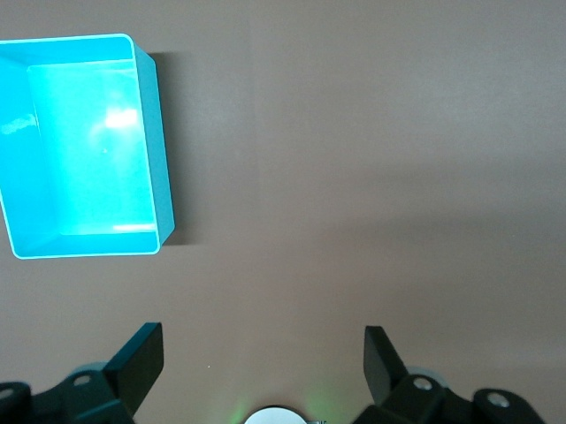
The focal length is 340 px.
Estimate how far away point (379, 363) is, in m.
0.126
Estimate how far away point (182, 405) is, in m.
0.716
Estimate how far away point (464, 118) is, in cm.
57.6
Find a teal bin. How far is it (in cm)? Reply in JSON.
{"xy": [85, 192], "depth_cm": 61.8}
